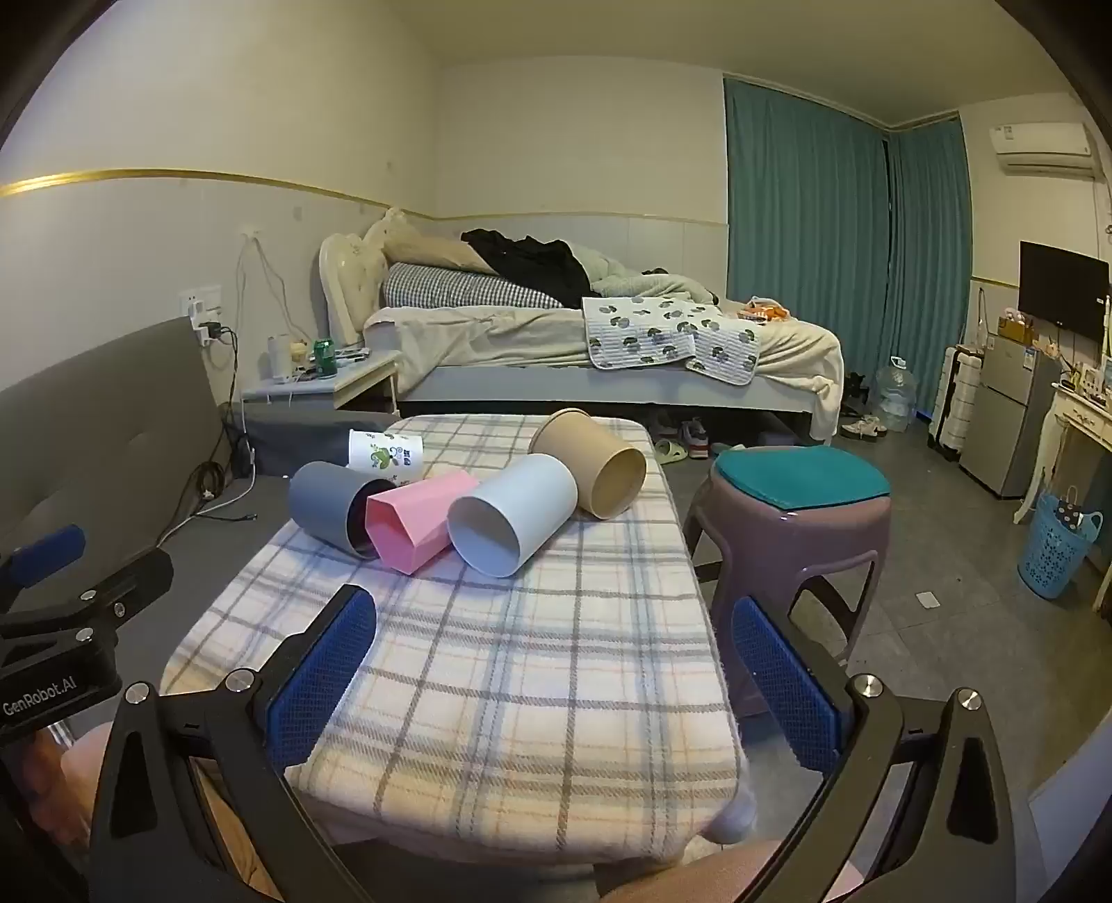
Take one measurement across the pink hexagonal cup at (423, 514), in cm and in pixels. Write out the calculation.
Physical size ≈ 6.1 cm
Edges: (413, 482), (436, 555)
Size in pixels = √((436 − 413)² + (555 − 482)²) = 77 px
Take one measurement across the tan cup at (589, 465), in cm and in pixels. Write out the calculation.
Physical size ≈ 11.6 cm
Edges: (537, 430), (636, 497)
Size in pixels = √((636 − 537)² + (497 − 430)²) = 120 px
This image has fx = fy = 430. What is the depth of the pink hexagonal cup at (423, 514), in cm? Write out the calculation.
Depth = focal length × physical size ÷ size in pixels = 430 × 6.1 ÷ 77 = 34.1 cm
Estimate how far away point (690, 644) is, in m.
0.257
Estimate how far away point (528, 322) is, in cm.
152.4
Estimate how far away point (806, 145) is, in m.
2.159
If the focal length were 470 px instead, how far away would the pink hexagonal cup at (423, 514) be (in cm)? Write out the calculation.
Depth = focal length × physical size ÷ size in pixels = 470 × 6.1 ÷ 77 = 37.2 cm
